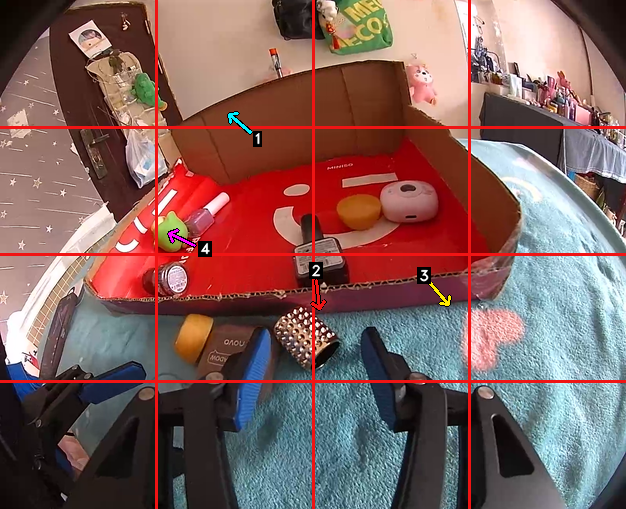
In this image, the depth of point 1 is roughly 27.4 cm.
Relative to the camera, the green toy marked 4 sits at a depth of 23.3 cm.
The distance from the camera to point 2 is 13.9 cm.
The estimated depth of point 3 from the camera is 13.2 cm.
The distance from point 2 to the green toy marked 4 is 20.2 cm.
